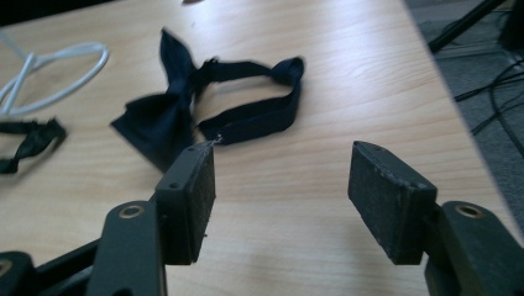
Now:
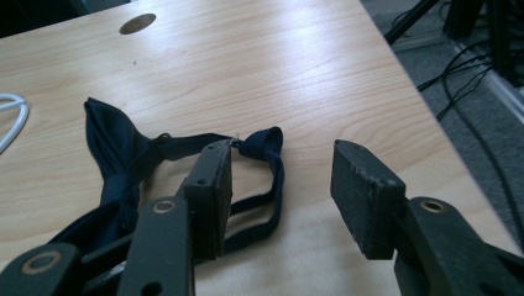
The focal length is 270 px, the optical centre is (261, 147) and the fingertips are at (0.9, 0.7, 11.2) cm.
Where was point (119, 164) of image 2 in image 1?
[179, 74]
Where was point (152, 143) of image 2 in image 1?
[205, 63]
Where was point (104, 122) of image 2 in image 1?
[171, 46]
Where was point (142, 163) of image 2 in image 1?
[196, 78]
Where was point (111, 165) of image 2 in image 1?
[175, 72]
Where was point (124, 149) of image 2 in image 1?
[184, 65]
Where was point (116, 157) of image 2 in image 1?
[178, 68]
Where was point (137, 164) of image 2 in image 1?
[192, 77]
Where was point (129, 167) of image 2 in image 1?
[186, 76]
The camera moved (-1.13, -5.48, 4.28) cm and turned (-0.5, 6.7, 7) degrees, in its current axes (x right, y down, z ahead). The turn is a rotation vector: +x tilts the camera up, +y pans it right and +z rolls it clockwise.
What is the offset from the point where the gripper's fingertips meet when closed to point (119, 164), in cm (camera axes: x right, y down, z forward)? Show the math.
In image 1: (179, 74)
Lens distortion: small
Corrected for the turn = (179, 74) rotated by (0.5, -6.7, -7) degrees = (134, 81)
Parallax in y = 81 - 164 = -83 px
Pixels from centre = 81 - 147 = -66 px
Depth = (focal length * move down - pixels from centre * move ahead) / parallax = (270 * (-5.48) - (-66) * 4.28) / (-83) = (-1479.6 - (-282.48)) / (-83) = -1197.12 / (-83) = 14.4 cm
Right of the camera = (x - centre x) * depth / focal length = (119 - 261) * 14.4 / 270 = -7.6 cm
Down from the camera = (y - centre y) * depth / focal length = (164 - 147) * 14.4 / 270 = 0.9 cm
Offset = (right, down, depth) - fingertips = (-7.6, 0.9, 14.4) - (0.9, 0.7, 11.2) = (-8.5, 0.2, 3.2) cm
Is that point where the fingertips would close? no
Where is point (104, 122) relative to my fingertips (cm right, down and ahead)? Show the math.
In image 1: (171, 46)
Lens distortion: small
Corrected for the turn = (171, 46) rotated by (0.5, -6.7, -7) degrees = (121, 52)
Parallax in y = 52 - 122 = -70 px
Pixels from centre = 52 - 147 = -95 px
Depth = (focal length * move down - pixels from centre * move ahead) / parallax = (270 * (-5.48) - (-95) * 4.28) / (-70) = (-1479.6 - (-406.6)) / (-70) = -1073 / (-70) = 15.3 cm
Right of the camera = (x - centre x) * depth / focal length = (104 - 261) * 15.3 / 270 = -8.9 cm
Down from the camera = (y - centre y) * depth / focal length = (122 - 147) * 15.3 / 270 = -1.4 cm
Offset = (right, down, depth) - fingertips = (-8.9, -1.4, 15.3) - (0.9, 0.7, 11.2) = (-9.8, -2.1, 4.1) cm
Is that point where the fingertips would close? no
